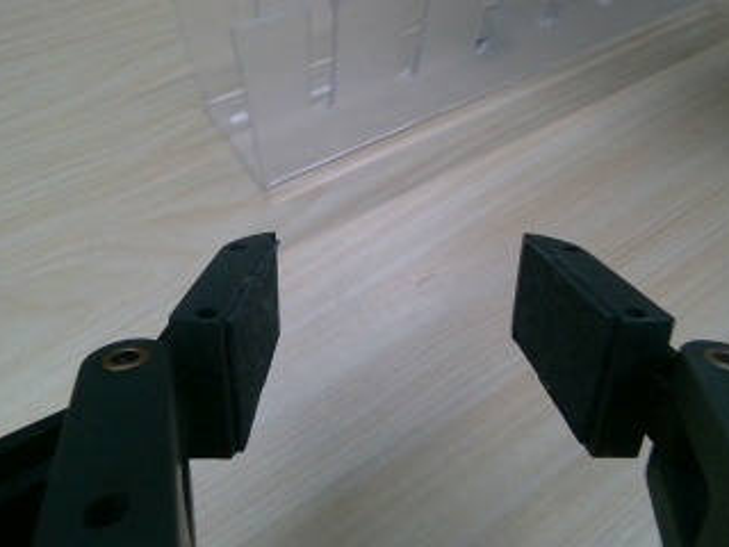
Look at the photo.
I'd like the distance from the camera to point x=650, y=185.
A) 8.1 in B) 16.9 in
A) 8.1 in

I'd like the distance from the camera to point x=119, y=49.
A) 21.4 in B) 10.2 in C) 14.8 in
B) 10.2 in

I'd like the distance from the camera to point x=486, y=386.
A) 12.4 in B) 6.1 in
B) 6.1 in

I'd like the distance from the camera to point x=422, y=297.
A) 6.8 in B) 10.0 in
A) 6.8 in

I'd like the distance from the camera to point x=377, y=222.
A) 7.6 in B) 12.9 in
A) 7.6 in

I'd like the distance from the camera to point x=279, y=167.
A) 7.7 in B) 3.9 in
A) 7.7 in

